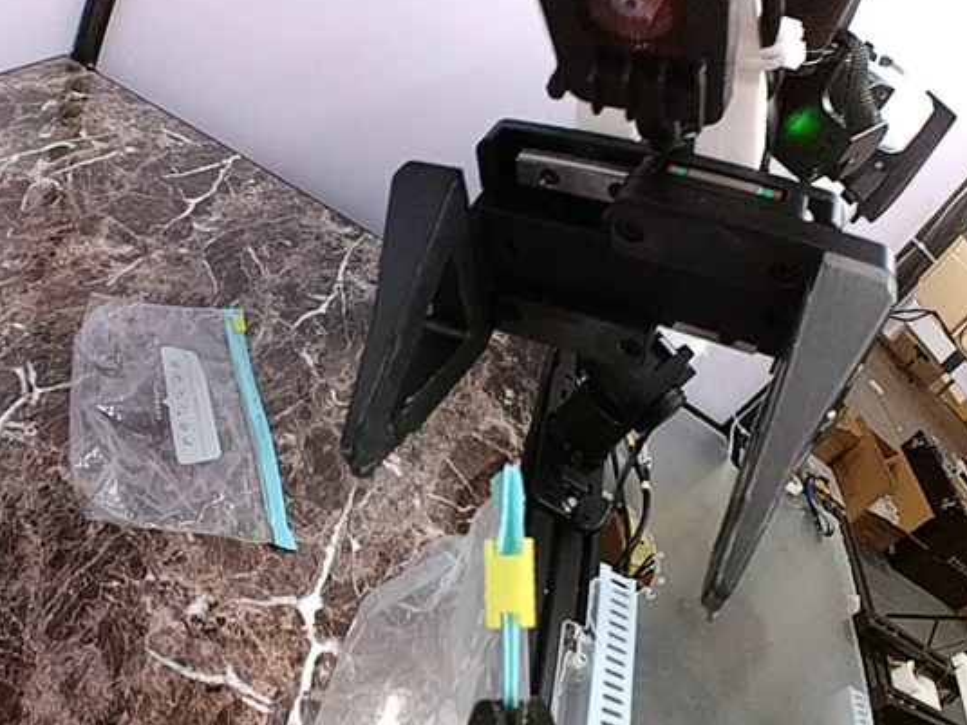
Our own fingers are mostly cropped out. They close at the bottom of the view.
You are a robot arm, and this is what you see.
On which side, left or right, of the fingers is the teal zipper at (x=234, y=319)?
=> From what I can see, left.
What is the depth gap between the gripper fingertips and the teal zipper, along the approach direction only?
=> It's 14.3 inches.
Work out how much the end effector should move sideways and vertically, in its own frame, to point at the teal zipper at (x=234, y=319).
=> It's 8.1 inches to the left and 1.6 inches down.
